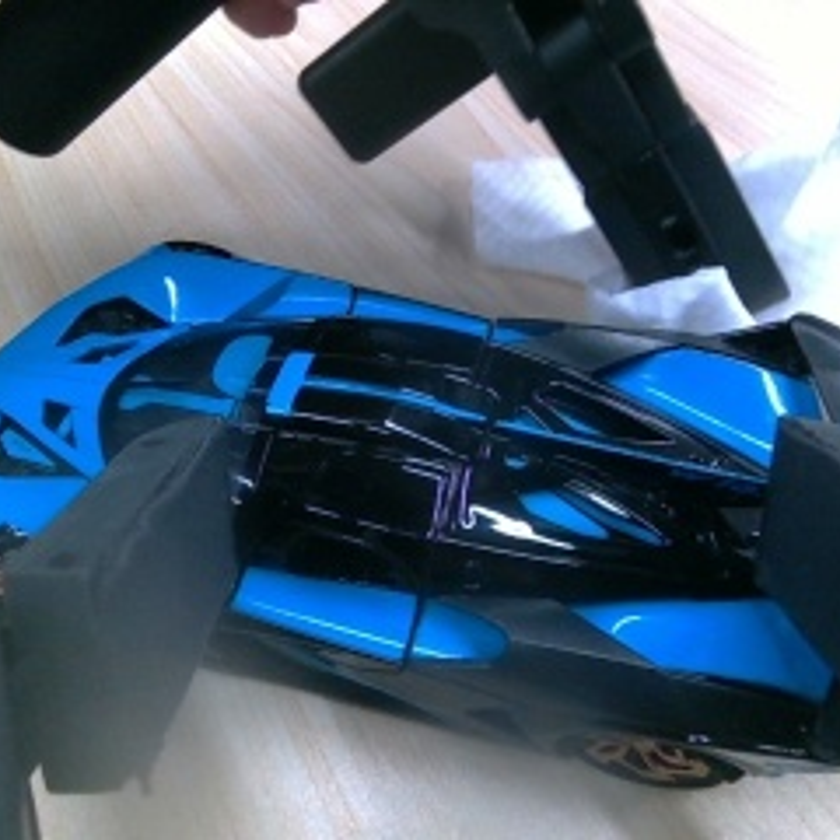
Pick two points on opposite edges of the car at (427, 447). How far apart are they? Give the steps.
Real size ≈ 6.0 cm
Endpoints: (397, 697), (444, 308)
Apparent size = sqrt((444 - 397)^2 + (697 - 308)^2) = 392 px
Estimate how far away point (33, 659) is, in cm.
6.0
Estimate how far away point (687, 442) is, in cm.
11.1
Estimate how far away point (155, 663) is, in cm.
6.9
